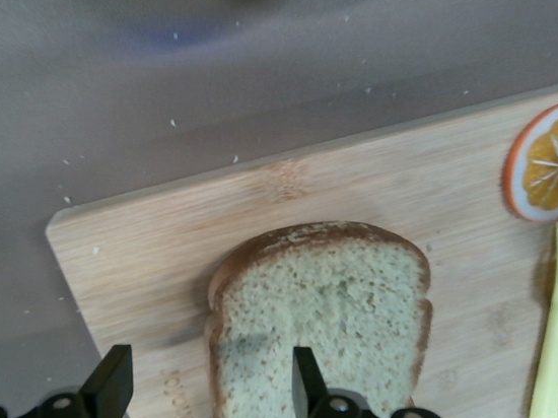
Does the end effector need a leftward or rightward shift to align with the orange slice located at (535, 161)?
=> right
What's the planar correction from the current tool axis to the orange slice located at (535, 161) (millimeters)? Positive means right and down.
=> (149, -85)
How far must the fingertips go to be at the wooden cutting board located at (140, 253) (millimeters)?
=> 56
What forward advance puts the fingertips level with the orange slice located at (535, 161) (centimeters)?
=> 2.7
